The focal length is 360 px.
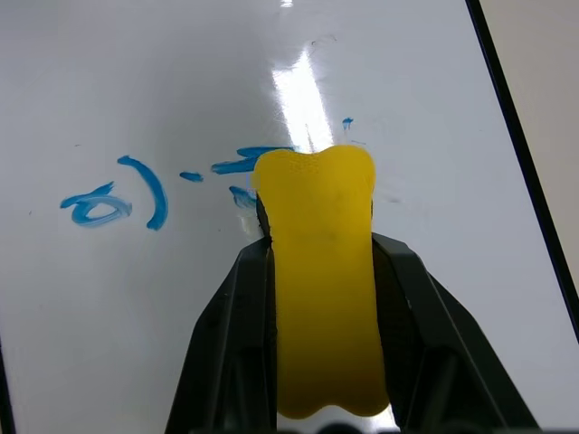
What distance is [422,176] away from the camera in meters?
0.117

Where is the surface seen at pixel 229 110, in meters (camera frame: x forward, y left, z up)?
(0.120, 0.019, 0.036)

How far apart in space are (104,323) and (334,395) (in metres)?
0.078

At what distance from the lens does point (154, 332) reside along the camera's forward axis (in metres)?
0.113

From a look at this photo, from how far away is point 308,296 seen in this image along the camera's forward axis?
0.081 metres

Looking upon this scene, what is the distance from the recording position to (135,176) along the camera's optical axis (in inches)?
4.64

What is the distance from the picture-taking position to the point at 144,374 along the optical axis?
0.112 meters

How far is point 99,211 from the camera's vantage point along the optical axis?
0.117 metres

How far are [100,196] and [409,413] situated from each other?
0.354 feet

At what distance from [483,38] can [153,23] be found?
115 millimetres

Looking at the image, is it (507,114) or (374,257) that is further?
(507,114)

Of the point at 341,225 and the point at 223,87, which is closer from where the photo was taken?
the point at 341,225

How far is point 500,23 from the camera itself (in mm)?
124

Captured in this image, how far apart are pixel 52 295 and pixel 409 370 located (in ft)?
0.359

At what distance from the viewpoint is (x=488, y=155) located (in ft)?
0.389

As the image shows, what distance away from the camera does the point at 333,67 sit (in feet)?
0.395

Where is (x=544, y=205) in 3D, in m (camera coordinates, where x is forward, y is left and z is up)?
(0.119, -0.087, 0.004)

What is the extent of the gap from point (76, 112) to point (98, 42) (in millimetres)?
26

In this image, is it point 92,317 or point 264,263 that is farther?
point 92,317

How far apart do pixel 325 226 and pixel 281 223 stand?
11mm

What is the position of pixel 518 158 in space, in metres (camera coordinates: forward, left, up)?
(0.120, -0.079, 0.020)
